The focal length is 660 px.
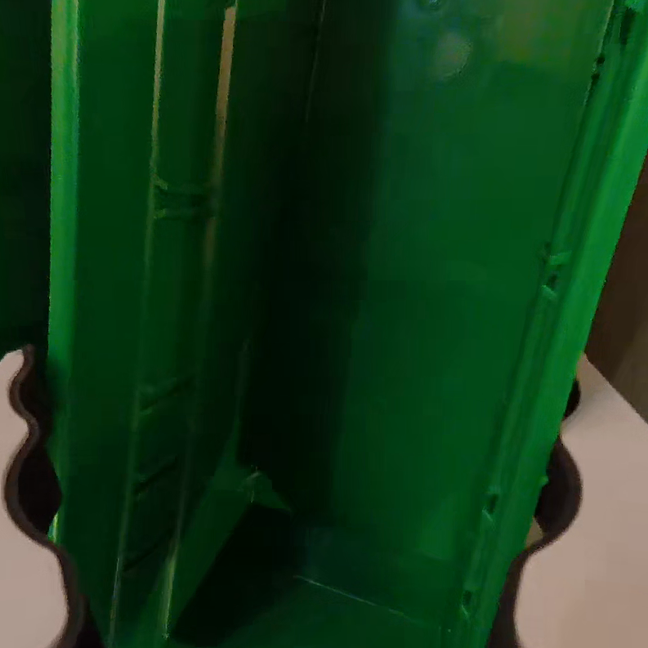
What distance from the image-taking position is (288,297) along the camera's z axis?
0.212 metres

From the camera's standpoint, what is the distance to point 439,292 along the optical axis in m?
0.197

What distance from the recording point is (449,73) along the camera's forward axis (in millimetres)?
187

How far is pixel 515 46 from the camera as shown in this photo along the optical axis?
181mm

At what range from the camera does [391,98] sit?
0.633 ft

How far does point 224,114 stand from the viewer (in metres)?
0.162

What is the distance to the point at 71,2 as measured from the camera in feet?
0.377

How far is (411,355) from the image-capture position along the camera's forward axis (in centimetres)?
20.3

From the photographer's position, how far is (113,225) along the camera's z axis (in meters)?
0.133
